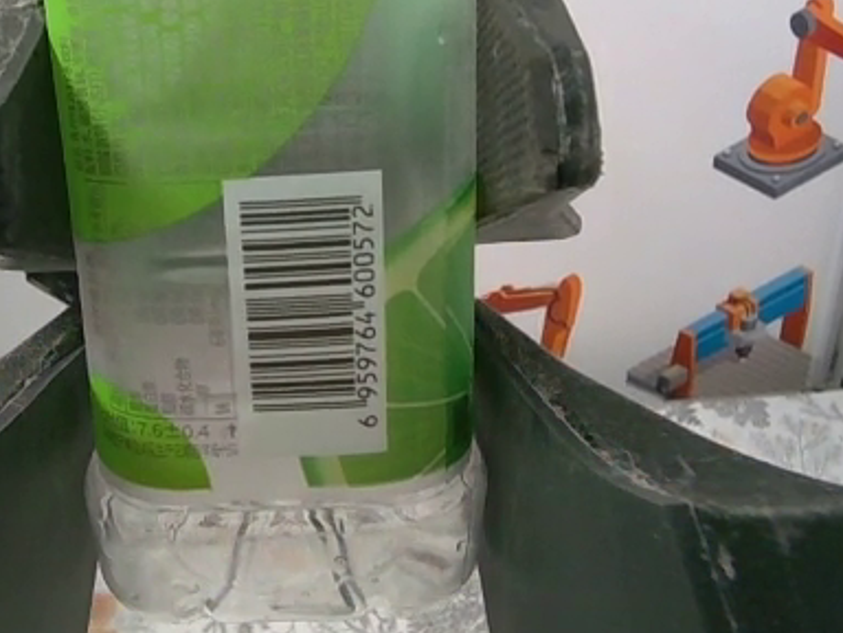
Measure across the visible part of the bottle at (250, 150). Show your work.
Actual span ≈ 4.6 cm
Opposite edges: (64, 150), (475, 150)
Apparent span = 475 - 64 = 411 px
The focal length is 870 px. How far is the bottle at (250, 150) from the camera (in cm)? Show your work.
Depth = focal length × actual span / apparent span = 870 × 4.6 / 411 = 9.7 cm
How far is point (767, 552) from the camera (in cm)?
4.9
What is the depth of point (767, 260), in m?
0.83
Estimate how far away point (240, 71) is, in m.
0.09
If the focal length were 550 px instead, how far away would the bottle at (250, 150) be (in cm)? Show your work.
Depth = focal length × actual span / apparent span = 550 × 4.6 / 411 = 6.2 cm
